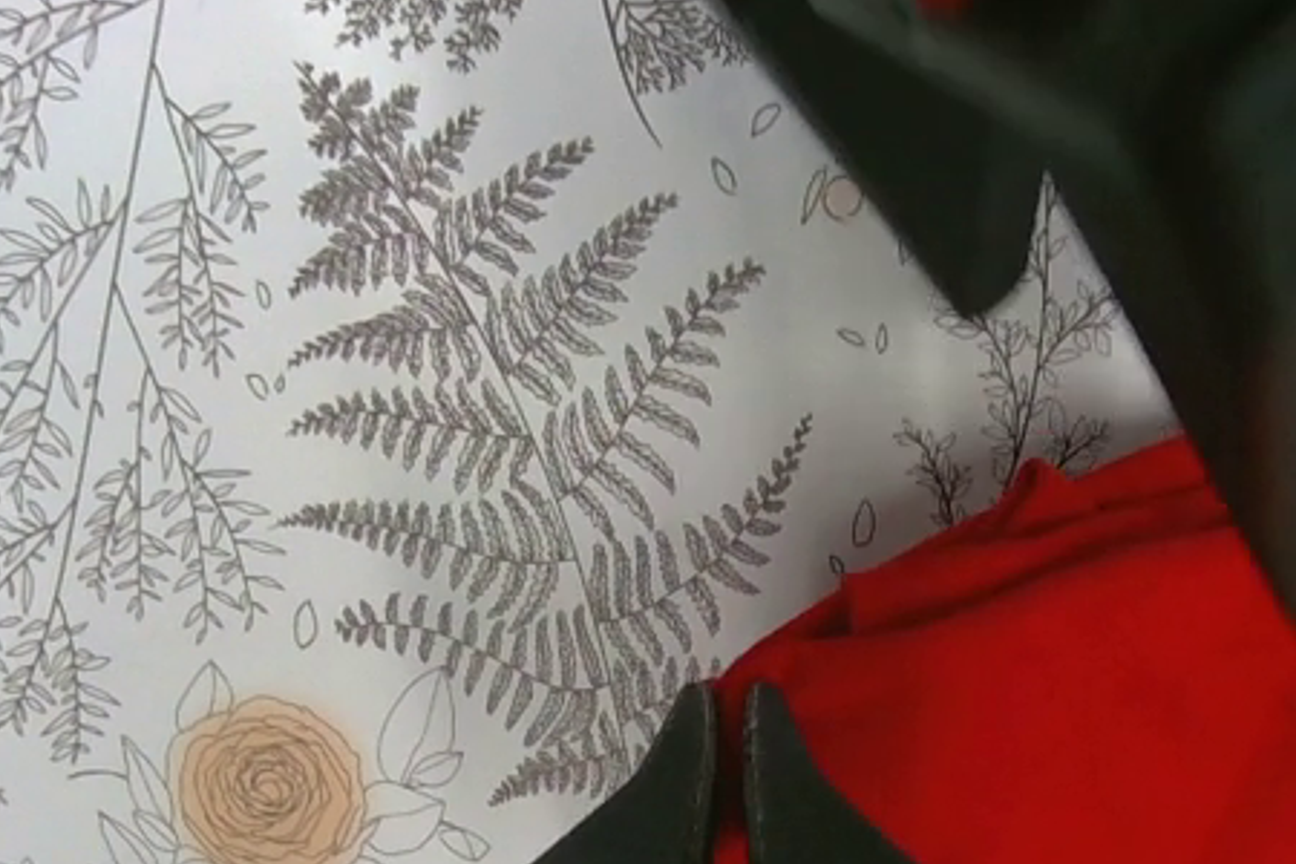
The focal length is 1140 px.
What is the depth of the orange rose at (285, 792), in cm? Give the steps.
Real size ≈ 3.8 cm
Endpoints: (179, 814), (360, 778)
Size in the image = sqrt((360 - 179)^2 + (814 - 778)^2) = 185 px
Depth = focal length * real size / size in the image = 1140 * 3.8 / 185 = 23.4 cm
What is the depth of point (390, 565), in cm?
21.6
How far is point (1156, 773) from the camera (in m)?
0.201
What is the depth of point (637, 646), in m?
0.216
